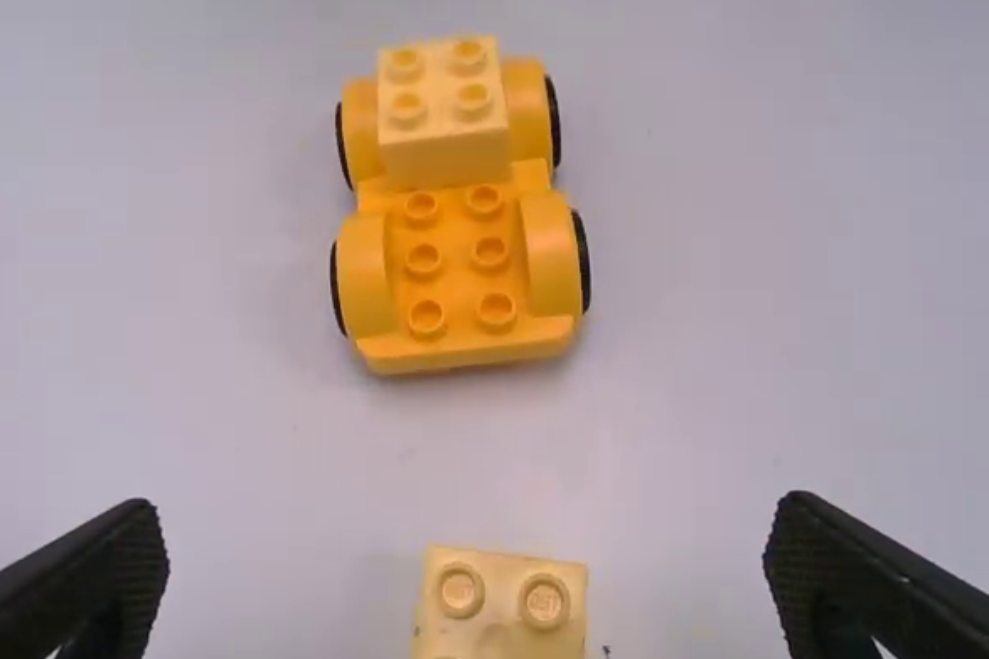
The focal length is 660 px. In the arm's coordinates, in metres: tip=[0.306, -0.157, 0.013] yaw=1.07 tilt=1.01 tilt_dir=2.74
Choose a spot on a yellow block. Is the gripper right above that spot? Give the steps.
Yellow block: at (501, 617)
Going straight down, the gripper lands at: (493, 571)
Offset right in the image ≈ 0.001 m
Offset up in the image ≈ -0.008 m
Image right, in the arm's axes = (cos(yaw), sin(yaw)) = (cos(1.07), sin(1.07)) = (0.480, 0.877)
Image up, in the arm's axes = (-sin(yaw), cos(yaw)) = (-0.877, 0.480)
Move = offset right * image right + offset up * image up = 0.001 * (0.480, 0.877) + (-0.008) * (-0.877, 0.480) = (0.007, -0.003) m
Goal = tip + move = (0.306, -0.157) + (0.007, -0.003) = (0.313, -0.160) m
Distance to move = sqrt(0.007^2 + (-0.003)^2) = 0.008 m
Lined up (within 0.02 m)? 0.008 < 0.02, so yes
